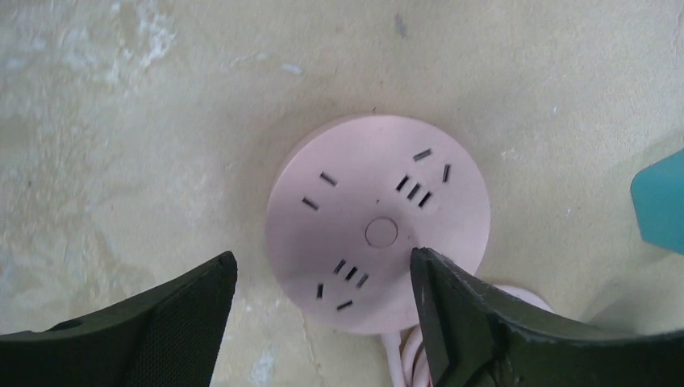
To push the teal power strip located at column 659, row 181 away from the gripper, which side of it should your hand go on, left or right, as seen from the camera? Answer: Left.
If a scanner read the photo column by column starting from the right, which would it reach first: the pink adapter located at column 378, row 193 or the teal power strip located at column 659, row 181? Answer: The teal power strip.
